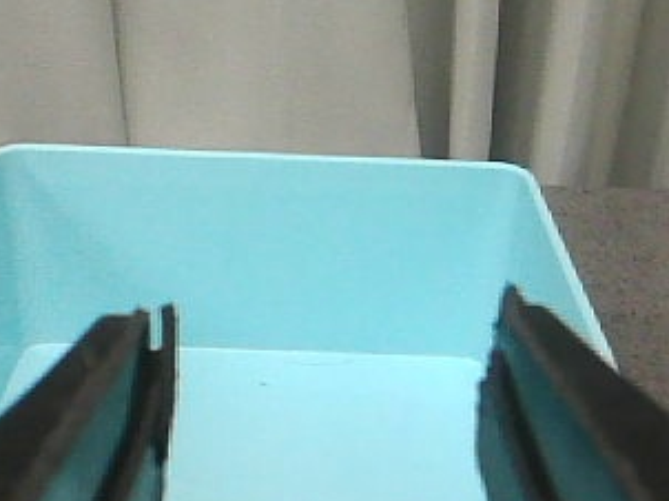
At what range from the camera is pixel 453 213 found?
48.8 centimetres

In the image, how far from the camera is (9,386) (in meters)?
0.49

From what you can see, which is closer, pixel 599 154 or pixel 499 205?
pixel 499 205

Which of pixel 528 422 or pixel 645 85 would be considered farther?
pixel 645 85

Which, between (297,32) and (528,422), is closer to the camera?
(528,422)

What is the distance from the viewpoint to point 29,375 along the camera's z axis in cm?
49.6

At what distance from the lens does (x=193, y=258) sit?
1.634 feet

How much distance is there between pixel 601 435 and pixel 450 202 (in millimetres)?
399

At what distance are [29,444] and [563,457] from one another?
0.146ft

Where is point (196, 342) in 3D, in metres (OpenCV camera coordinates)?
(-0.065, 0.043, 0.520)

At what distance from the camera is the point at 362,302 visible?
0.51m

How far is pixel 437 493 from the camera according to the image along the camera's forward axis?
0.45 m

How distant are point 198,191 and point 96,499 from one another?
388 millimetres

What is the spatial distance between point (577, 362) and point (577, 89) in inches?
23.86

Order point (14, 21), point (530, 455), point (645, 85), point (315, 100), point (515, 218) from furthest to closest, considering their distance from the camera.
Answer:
point (645, 85) → point (315, 100) → point (14, 21) → point (515, 218) → point (530, 455)

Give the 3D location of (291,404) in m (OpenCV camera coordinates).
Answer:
(-0.019, 0.067, 0.489)

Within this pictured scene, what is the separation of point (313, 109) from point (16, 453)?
1.932 ft

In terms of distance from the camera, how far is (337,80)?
658 mm

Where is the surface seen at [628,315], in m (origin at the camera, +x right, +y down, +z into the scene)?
(0.152, 0.033, 0.573)

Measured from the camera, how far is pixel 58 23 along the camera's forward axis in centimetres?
62.3

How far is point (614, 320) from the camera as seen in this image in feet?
1.86

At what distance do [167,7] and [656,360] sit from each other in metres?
0.34

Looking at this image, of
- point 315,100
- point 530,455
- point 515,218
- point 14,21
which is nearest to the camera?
point 530,455
